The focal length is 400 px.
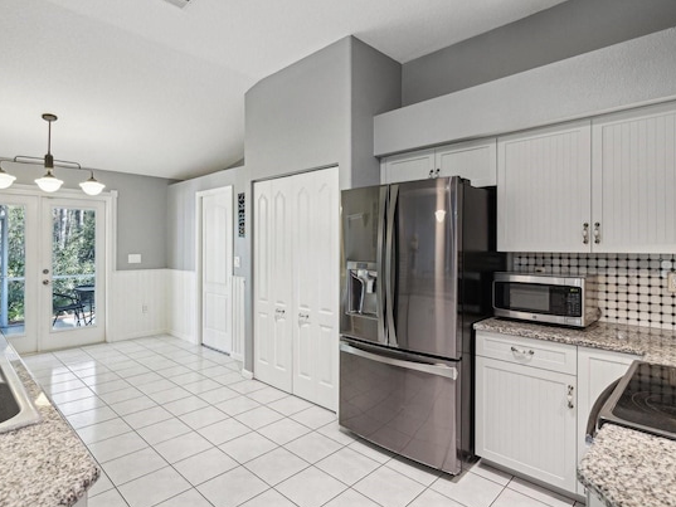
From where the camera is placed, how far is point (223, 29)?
117 inches

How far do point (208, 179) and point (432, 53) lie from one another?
3338 millimetres

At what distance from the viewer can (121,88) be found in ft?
12.3

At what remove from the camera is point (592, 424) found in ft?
4.38

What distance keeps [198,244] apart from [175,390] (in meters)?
2.18

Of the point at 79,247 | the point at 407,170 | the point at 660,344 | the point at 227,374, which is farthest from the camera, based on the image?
the point at 79,247

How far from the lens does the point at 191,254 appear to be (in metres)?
5.74

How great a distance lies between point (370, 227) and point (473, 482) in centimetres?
164

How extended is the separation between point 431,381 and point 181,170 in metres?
4.97

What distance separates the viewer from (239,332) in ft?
16.0

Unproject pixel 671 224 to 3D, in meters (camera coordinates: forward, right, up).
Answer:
(2.12, 1.72, 0.15)

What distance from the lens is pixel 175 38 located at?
10.2ft

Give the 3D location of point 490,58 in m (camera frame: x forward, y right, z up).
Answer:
(3.08, 1.17, 1.51)

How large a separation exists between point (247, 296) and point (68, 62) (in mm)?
2585

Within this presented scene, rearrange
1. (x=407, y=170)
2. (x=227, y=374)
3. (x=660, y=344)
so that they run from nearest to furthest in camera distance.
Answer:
(x=660, y=344) < (x=407, y=170) < (x=227, y=374)

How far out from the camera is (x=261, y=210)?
3.93m

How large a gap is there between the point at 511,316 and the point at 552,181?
864 mm

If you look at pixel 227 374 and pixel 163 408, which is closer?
pixel 163 408

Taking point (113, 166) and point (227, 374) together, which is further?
point (113, 166)

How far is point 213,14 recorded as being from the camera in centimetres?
277

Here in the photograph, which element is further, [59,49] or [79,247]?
[79,247]

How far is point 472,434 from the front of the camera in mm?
2550

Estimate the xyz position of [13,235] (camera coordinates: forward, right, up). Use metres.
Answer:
(4.91, -4.05, 0.22)
